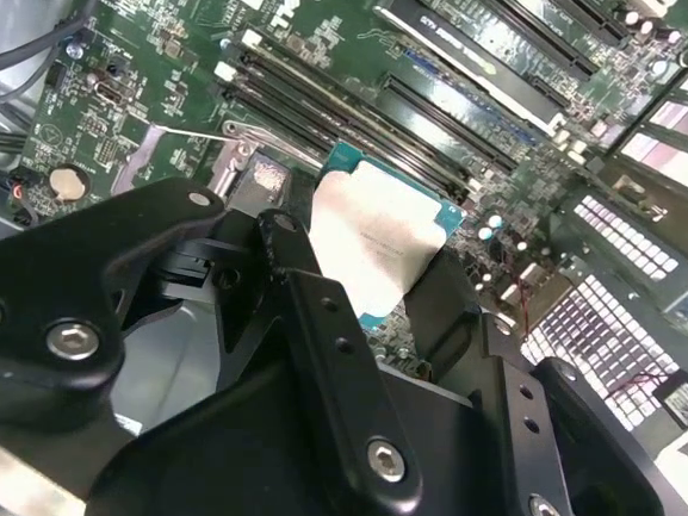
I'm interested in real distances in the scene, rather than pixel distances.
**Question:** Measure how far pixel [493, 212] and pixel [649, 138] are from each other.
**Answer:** approximately 9.3 cm

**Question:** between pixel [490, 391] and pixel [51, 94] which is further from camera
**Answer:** pixel [51, 94]

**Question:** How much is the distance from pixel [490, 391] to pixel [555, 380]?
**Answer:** approximately 2.5 cm

